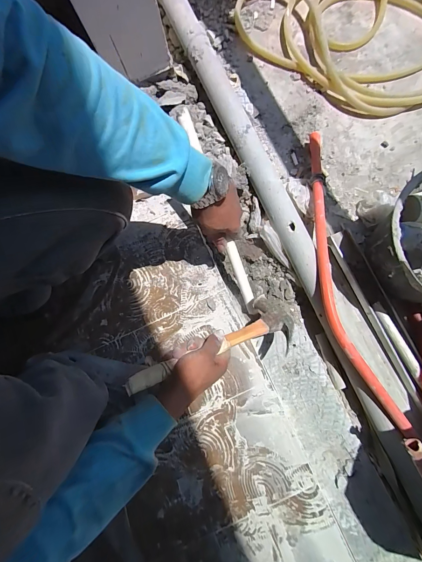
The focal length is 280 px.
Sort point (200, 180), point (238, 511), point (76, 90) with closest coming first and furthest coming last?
point (76, 90), point (200, 180), point (238, 511)

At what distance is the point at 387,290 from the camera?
1.768ft

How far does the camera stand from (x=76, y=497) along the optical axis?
29.6 centimetres

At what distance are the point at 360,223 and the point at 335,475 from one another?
20.32 inches

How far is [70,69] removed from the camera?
0.801 feet

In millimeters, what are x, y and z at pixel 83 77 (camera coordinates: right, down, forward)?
(-115, -184, 254)

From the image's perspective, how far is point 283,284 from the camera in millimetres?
602

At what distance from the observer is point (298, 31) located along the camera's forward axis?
0.707 metres

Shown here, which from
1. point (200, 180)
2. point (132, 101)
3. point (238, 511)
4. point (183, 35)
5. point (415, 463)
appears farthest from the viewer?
point (183, 35)

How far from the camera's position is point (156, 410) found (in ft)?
1.251

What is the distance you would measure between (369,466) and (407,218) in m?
0.461

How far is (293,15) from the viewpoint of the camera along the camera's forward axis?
706mm

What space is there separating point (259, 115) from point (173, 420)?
0.683m

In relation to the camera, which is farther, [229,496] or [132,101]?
[229,496]

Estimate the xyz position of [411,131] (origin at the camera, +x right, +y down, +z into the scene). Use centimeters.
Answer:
(47.6, -35.7, 64.7)

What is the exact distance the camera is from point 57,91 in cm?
24.7

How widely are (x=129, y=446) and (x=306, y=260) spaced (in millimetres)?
423

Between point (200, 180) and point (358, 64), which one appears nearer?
point (200, 180)

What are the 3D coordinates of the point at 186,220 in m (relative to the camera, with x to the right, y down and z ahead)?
(-0.053, -0.132, 0.603)

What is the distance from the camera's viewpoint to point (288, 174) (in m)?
0.651

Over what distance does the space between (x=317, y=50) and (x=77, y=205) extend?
711 mm

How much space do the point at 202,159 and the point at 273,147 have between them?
37.1 centimetres

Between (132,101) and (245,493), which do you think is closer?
(132,101)
